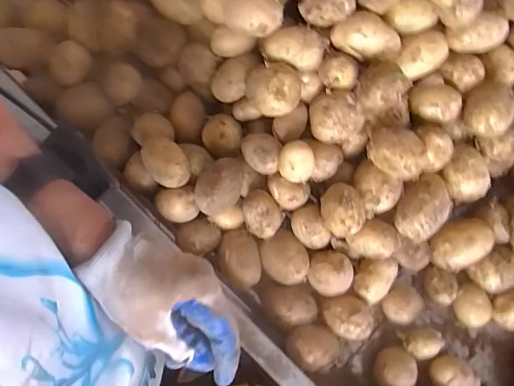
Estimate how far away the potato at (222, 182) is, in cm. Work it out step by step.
Endpoints: (219, 159), (219, 213)
Actual span ≈ 6.0 cm
Span in pixels = 213 − 159 = 54 px
Focal length ≈ 440 px
Distance = focal length × actual span ÷ span in pixels = 440 × 6.0 ÷ 54 = 48.9 cm
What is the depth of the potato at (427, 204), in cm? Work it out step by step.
Endpoints: (445, 183), (397, 230)
Actual span ≈ 7.7 cm
Span in pixels = √((445 − 397)² + (230 − 183)²) = 67 px
Distance = focal length × actual span ÷ span in pixels = 440 × 7.7 ÷ 67 = 50.6 cm
